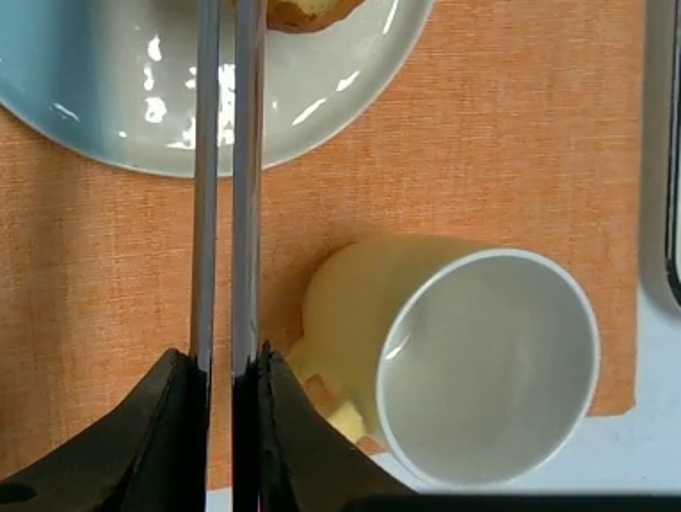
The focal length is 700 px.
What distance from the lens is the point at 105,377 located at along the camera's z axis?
272mm

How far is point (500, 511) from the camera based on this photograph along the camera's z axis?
0.034 metres

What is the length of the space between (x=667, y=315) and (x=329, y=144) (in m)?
0.214

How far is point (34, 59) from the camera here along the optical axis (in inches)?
9.52

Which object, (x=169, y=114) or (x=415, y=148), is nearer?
(x=169, y=114)

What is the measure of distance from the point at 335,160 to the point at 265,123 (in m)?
0.036

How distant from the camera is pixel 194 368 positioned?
0.131 meters

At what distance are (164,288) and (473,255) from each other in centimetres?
12.7

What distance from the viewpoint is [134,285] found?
0.892 feet

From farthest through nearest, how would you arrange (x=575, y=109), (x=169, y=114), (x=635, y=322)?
(x=635, y=322), (x=575, y=109), (x=169, y=114)

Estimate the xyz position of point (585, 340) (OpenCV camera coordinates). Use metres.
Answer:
(0.079, 0.028, 0.236)

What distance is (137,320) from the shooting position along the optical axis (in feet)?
0.900

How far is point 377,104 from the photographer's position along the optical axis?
11.97 inches

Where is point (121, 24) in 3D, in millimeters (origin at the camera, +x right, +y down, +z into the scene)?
(-81, -86, 253)

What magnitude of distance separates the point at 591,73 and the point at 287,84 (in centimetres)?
14.5

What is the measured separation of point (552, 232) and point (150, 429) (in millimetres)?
277

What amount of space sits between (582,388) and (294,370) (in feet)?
0.352

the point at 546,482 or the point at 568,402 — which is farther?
the point at 546,482

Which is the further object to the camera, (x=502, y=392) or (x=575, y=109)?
(x=575, y=109)

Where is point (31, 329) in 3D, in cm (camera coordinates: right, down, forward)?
(-12.0, 2.9, 25.8)

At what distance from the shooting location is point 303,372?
10.78 inches

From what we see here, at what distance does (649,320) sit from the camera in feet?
1.263

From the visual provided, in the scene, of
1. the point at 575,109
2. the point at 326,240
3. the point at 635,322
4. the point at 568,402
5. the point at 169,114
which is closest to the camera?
the point at 568,402
